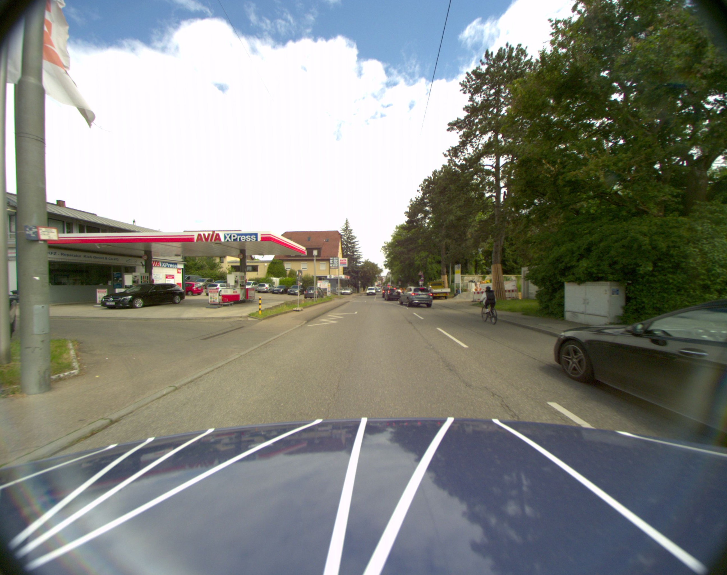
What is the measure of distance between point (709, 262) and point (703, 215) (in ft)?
6.36

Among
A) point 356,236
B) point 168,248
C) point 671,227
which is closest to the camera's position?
point 671,227

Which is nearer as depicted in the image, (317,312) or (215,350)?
(215,350)

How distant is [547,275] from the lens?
11115 mm

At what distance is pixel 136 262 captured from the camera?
2189 centimetres

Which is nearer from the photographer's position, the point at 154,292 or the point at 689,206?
the point at 689,206

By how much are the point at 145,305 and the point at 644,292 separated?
23171 millimetres

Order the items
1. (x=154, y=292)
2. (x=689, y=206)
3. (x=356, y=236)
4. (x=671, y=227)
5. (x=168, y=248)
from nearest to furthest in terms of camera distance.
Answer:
1. (x=671, y=227)
2. (x=689, y=206)
3. (x=154, y=292)
4. (x=168, y=248)
5. (x=356, y=236)

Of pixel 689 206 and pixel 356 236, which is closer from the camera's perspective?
pixel 689 206

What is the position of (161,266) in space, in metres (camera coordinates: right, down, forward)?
(-19.52, -2.27, 24.47)

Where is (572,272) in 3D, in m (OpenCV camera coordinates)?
(8.20, -0.71, 10.09)

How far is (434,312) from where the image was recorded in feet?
54.4

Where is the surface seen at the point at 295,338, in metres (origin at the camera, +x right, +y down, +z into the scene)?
(-2.41, 1.69, 8.91)

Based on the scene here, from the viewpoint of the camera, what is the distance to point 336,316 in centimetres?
1537

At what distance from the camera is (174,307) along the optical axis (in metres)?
16.5

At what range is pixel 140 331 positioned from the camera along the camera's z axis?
30.3 feet

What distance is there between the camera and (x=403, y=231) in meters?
53.5

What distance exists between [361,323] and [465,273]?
4827 centimetres

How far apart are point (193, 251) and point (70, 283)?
12836 mm

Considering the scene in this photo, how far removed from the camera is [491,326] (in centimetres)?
1040

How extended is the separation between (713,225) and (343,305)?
2115 cm

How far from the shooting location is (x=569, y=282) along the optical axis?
9.94m

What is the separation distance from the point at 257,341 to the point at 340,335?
108 inches
